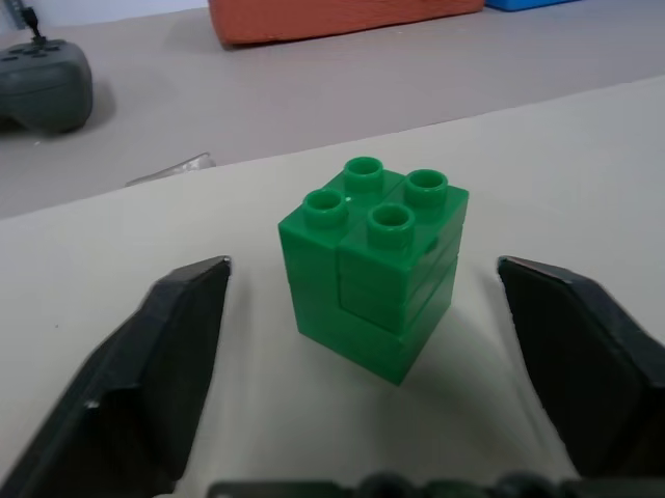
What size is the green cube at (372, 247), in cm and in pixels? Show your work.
Physical size ≈ 4.8 cm
Edges: (320, 342), (416, 170)
Apparent size = √((416 - 320)² + (342 - 170)²) = 197 px
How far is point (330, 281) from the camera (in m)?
0.09
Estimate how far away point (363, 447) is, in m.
0.09
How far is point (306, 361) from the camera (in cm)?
10.2
